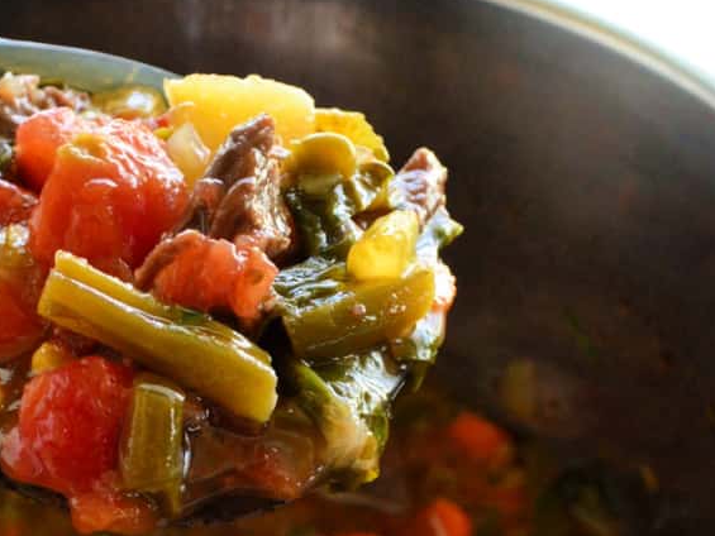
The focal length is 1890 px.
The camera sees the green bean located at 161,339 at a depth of 26cm.
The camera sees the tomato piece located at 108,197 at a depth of 27cm.
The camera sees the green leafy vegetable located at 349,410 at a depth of 27cm.
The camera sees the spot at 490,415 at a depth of 41cm.
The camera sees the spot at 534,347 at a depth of 39cm.
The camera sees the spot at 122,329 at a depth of 26cm.
